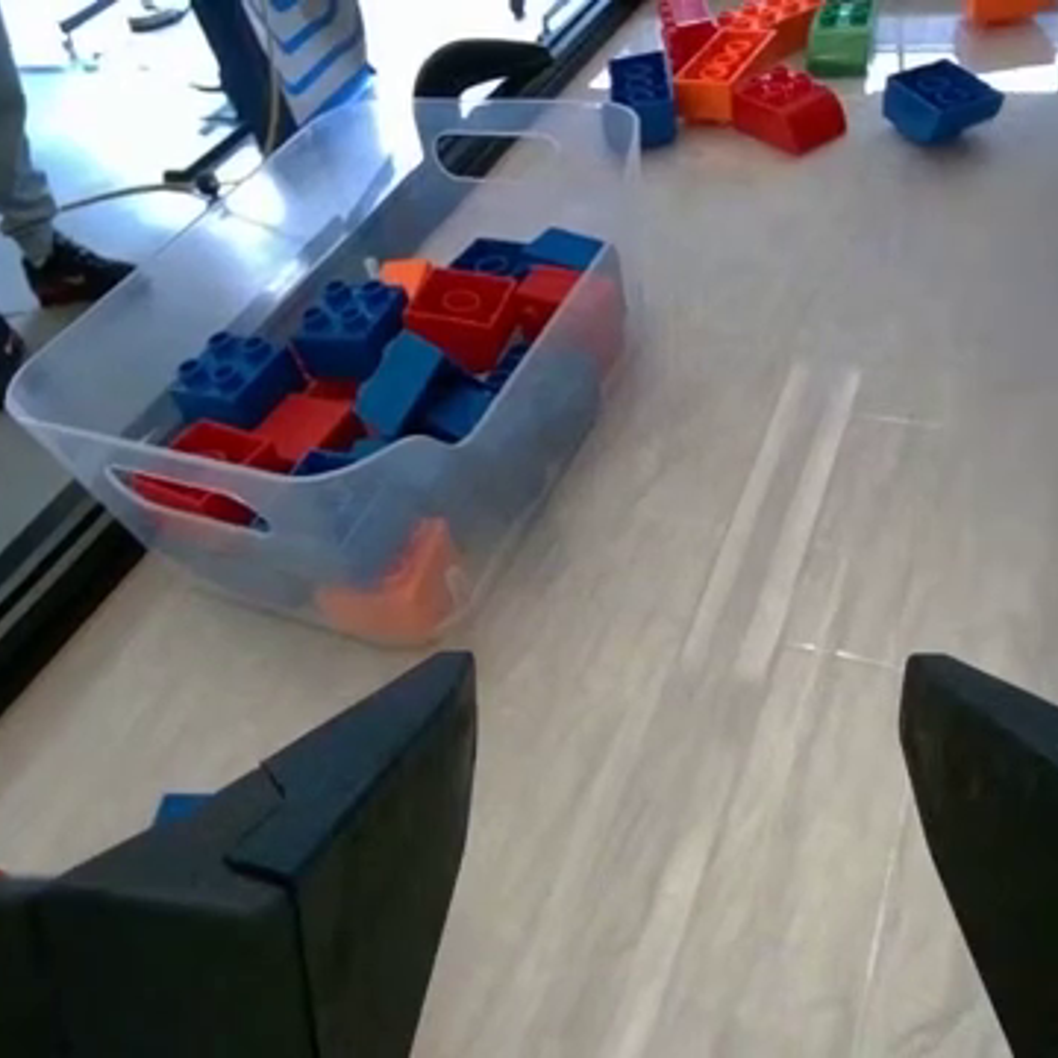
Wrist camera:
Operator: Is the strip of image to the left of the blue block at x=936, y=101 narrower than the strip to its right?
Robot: No
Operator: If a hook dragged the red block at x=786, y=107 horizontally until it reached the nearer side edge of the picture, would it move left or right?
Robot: Right
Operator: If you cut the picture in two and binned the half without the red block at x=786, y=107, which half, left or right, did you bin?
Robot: Left
